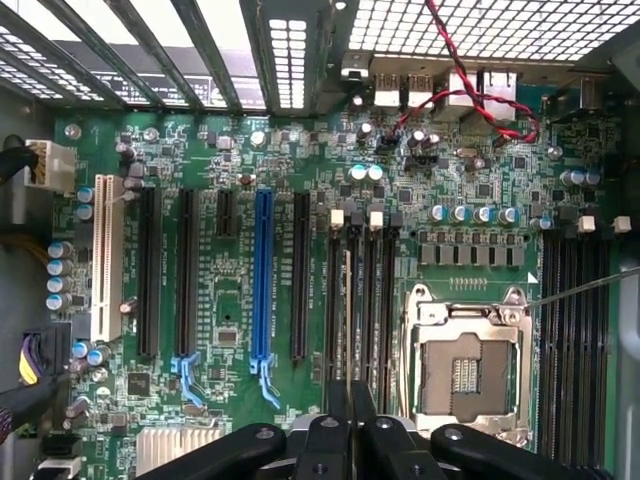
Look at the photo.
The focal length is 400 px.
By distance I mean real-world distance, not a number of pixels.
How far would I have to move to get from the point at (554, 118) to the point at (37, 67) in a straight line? Approximately 26.1 centimeters
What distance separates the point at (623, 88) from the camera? Approximately 21.4 centimeters
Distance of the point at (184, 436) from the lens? Approximately 21.3 centimeters
